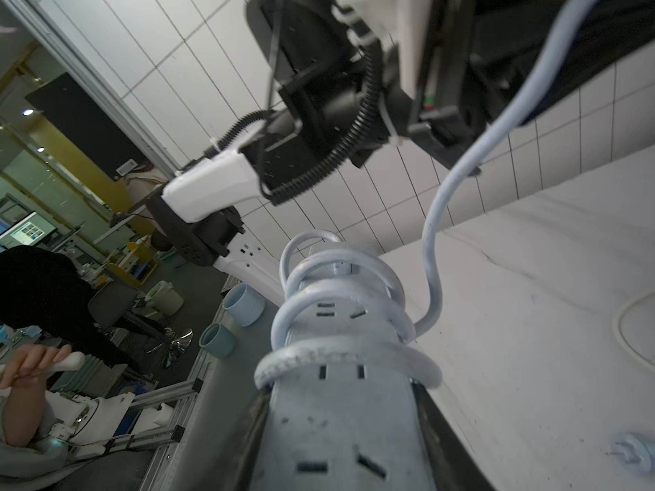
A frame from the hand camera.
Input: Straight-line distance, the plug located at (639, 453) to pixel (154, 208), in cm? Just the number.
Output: 63.8
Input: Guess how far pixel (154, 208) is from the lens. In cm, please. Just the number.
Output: 37.0
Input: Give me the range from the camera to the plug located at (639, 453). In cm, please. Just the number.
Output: 29.4
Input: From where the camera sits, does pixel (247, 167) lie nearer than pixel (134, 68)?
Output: yes
